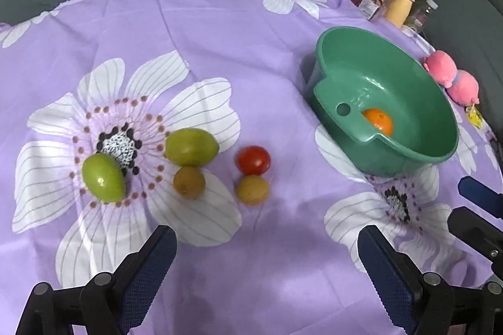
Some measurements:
Input: Starting at the camera, which would the arm touch after the longer straight move, the pink plush toy located at (x=441, y=67) or the dark red tomato located at (x=253, y=160)? Answer in JSON.
Output: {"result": "the pink plush toy"}
Input: Which side of the small tan round fruit located at (x=253, y=189) needs a block so the pink plush toy located at (x=441, y=67) can't slide sideways into it, left or right, from the camera's view? Answer in JSON.
Output: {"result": "right"}
Input: When swapping the pink plush toy located at (x=441, y=67) and the dark red tomato located at (x=253, y=160), which object travels toward the left of the frame: the dark red tomato located at (x=253, y=160) or the pink plush toy located at (x=441, y=67)? Answer in JSON.
Output: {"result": "the pink plush toy"}
Input: Would the small tan round fruit located at (x=253, y=189) need a longer hook than the pink plush toy located at (x=441, y=67) to pull it in to the camera? Answer in JSON.
Output: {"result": "no"}
